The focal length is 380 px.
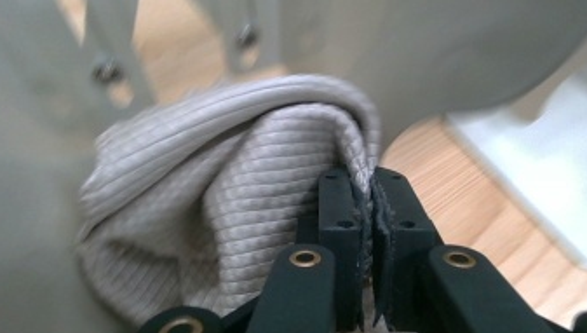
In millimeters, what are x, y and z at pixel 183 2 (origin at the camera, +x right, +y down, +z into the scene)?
(-63, -94, 224)

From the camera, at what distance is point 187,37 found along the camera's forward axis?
208 millimetres

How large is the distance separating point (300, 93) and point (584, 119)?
0.574 ft

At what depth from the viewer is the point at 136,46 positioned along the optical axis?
0.659 ft

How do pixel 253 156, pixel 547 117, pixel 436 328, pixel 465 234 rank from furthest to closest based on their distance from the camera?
1. pixel 547 117
2. pixel 465 234
3. pixel 253 156
4. pixel 436 328

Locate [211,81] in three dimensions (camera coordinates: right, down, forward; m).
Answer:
(-0.040, -0.042, 0.192)

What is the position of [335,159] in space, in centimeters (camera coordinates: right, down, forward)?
(1.2, -0.2, 10.6)

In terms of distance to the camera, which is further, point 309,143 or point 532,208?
point 532,208

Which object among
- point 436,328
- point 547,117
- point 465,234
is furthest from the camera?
point 547,117

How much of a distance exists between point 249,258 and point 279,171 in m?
0.024

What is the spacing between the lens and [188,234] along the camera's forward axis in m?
0.110

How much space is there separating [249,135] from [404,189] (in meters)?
0.042

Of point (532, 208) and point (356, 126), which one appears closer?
point (356, 126)

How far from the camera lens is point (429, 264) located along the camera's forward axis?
6.8cm

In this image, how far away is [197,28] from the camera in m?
0.213

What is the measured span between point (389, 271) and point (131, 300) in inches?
2.92

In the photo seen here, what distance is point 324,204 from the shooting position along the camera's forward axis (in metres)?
0.086

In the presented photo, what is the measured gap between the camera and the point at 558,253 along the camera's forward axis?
0.148 meters

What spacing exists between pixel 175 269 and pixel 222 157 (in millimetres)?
41

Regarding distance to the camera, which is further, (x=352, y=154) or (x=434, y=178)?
(x=434, y=178)

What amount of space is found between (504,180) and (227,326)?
151 millimetres

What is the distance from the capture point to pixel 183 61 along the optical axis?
0.199m

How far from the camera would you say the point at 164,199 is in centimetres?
9.9
